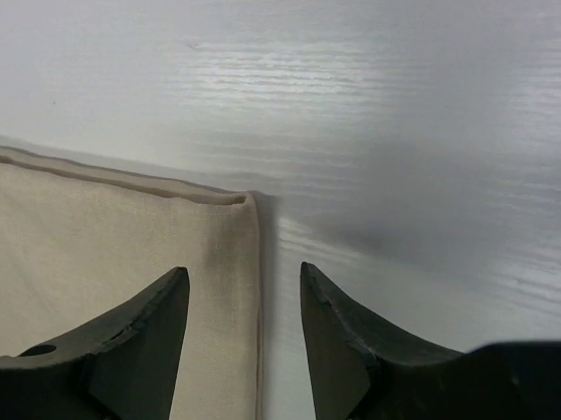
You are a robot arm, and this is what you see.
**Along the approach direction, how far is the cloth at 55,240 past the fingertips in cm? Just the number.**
7.0

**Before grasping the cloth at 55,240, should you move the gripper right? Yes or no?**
no

